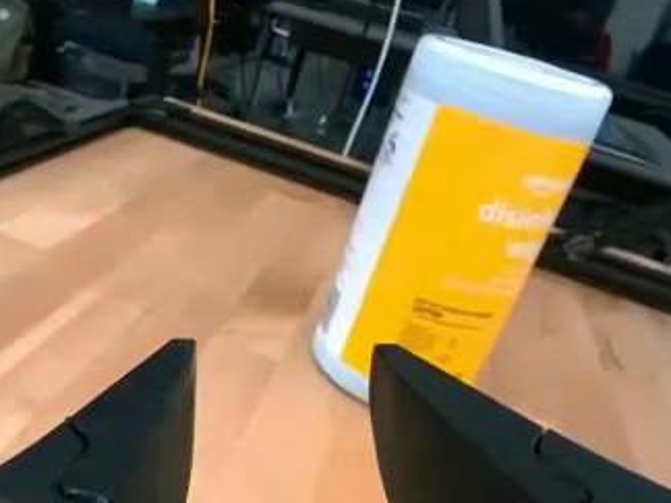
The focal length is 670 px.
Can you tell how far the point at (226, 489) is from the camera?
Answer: Looks like 32.0 centimetres.
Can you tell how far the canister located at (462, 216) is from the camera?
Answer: Looks like 37.0 centimetres.
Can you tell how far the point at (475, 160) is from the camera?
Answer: Looks like 35.9 centimetres.
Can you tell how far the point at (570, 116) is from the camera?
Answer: Looks like 35.4 centimetres.
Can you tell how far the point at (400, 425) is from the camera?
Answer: Looks like 9.3 centimetres.
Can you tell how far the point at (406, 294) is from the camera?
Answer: Looks like 39.3 centimetres.
